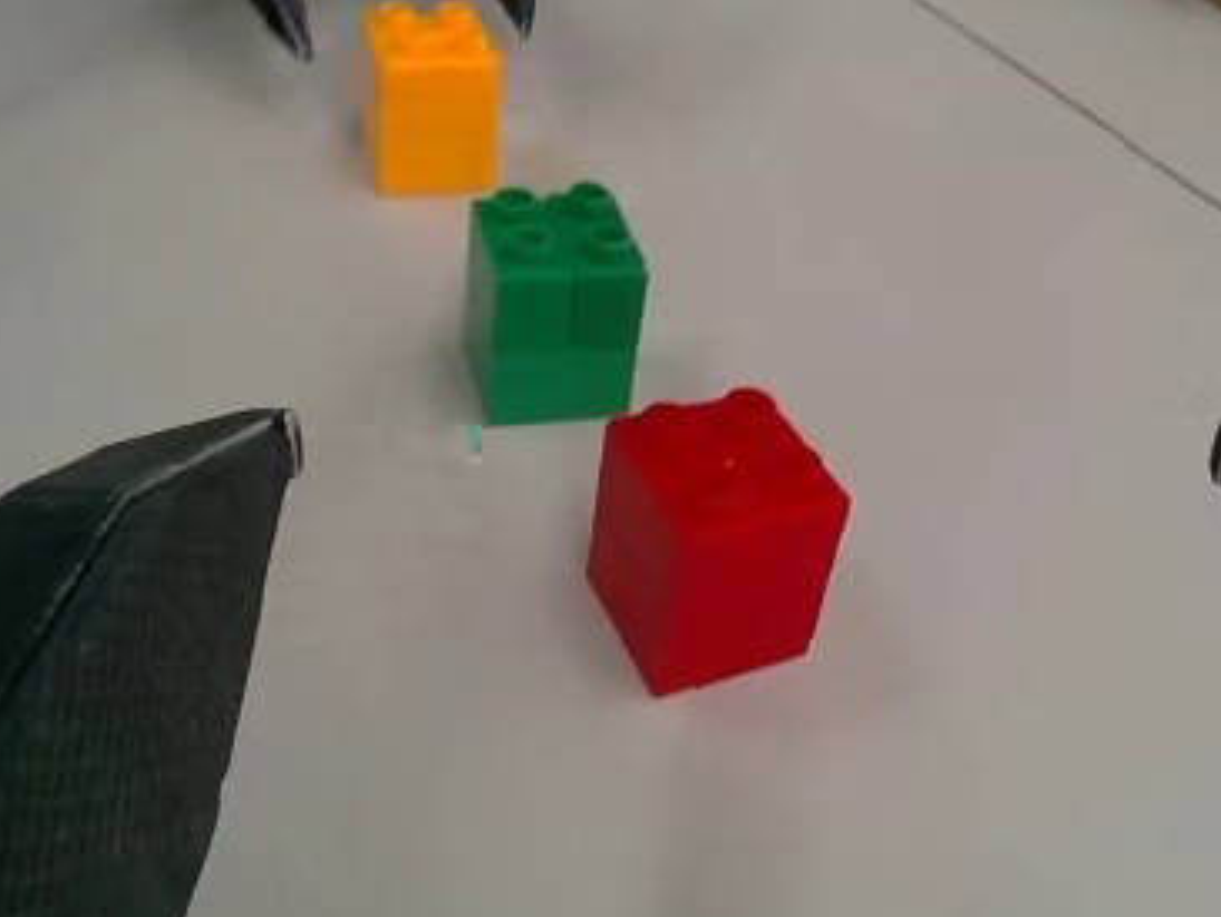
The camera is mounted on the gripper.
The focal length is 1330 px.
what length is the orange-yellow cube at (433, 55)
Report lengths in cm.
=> 4.6cm.
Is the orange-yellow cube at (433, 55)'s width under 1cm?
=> No.
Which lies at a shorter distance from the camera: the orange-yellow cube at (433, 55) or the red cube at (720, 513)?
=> The red cube.
